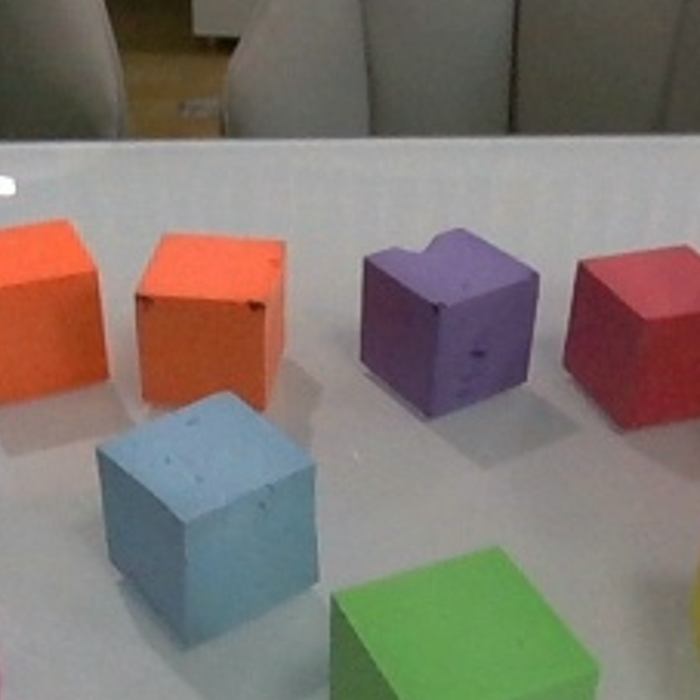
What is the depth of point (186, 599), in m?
0.449
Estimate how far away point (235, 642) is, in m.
0.446
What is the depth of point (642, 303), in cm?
51.8
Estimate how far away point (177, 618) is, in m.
0.447
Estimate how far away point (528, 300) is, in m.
0.562
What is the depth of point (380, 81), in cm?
99.9
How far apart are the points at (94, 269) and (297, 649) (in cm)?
21.5
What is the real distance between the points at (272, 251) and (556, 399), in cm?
15.4
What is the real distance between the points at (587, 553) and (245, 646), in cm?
15.4
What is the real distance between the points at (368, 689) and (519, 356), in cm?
25.6
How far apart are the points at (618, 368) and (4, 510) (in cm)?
28.2
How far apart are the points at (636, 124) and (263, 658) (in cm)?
69.3
